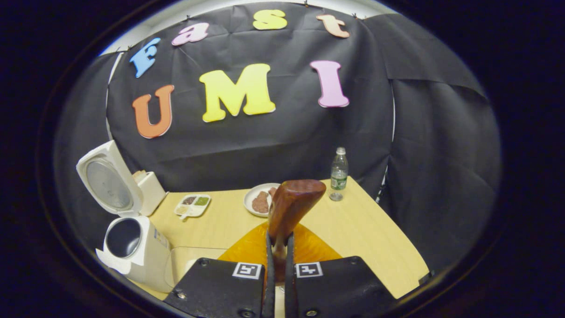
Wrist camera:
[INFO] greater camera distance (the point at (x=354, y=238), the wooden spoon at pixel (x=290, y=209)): The point at (x=354, y=238)
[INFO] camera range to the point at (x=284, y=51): 60.7 centimetres
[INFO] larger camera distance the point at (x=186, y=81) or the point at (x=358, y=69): The point at (x=358, y=69)
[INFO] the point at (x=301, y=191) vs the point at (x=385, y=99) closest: The point at (x=301, y=191)
